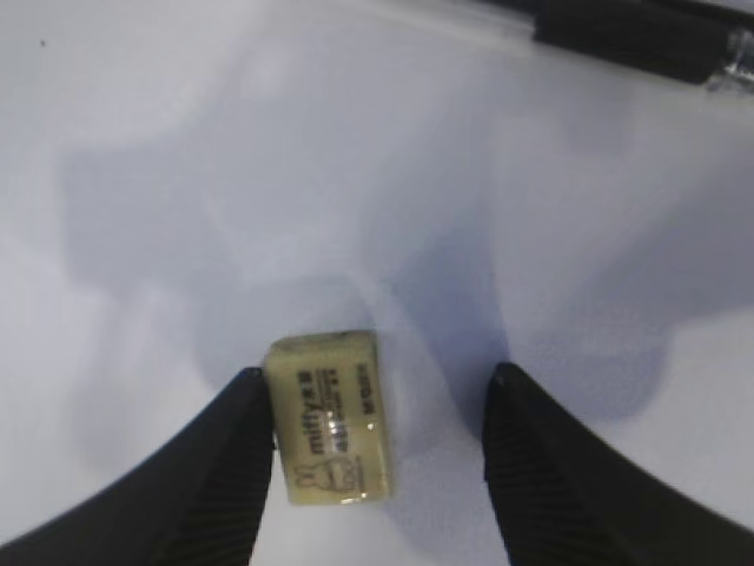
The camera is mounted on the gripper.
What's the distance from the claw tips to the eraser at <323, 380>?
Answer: 1.3 centimetres
